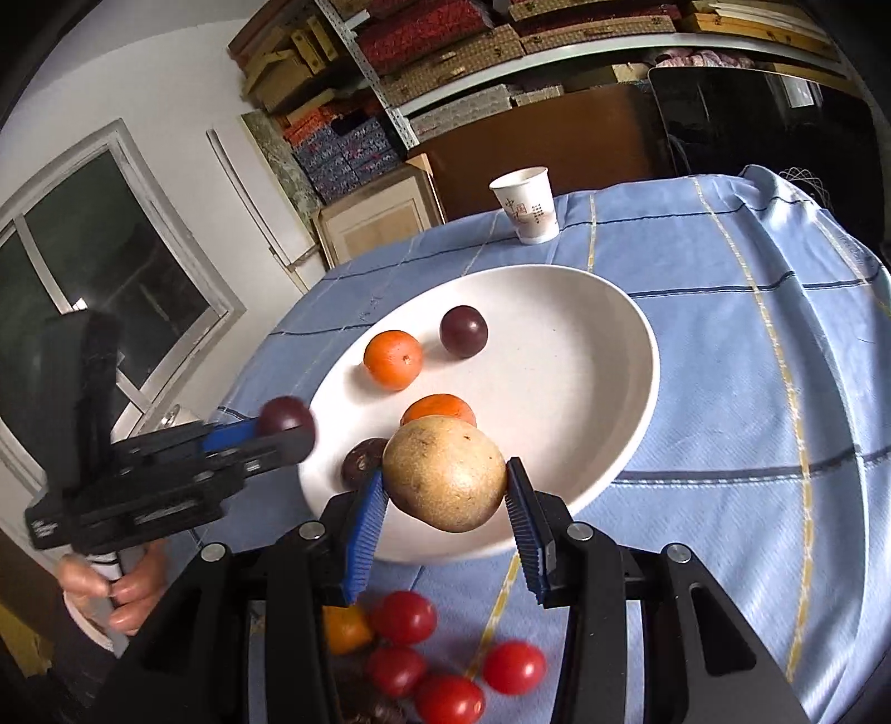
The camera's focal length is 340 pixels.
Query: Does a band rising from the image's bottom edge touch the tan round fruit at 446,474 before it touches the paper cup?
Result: Yes.
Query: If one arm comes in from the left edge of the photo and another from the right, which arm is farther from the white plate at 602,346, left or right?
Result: Left.
